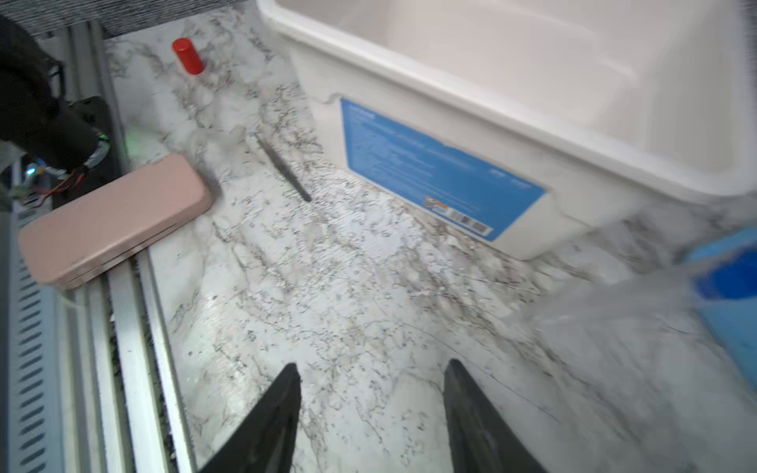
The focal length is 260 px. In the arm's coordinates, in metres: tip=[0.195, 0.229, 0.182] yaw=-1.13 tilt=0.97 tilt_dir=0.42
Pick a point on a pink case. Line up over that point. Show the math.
Pink case: pixel (103, 227)
Going straight down, the gripper lands at: (359, 379)
Error right in the picture: about -0.259 m
Error up in the picture: about 0.126 m
Picture right, in the arm's axes = (cos(yaw), sin(yaw)) = (cos(-1.13), sin(-1.13)) = (0.427, -0.904)
Picture up, in the arm's axes = (-sin(yaw), cos(yaw)) = (0.904, 0.427)
Move = error right * picture right + error up * picture up = -0.259 * (0.427, -0.904) + 0.126 * (0.904, 0.427) = (0.003, 0.288) m
New position = tip + move = (0.195, 0.229) + (0.003, 0.288) = (0.198, 0.517) m
Length of the move = sqrt(0.003^2 + 0.288^2) = 0.288 m
Lined up before the move (within 0.02 m)? 0.288 >= 0.02, so no
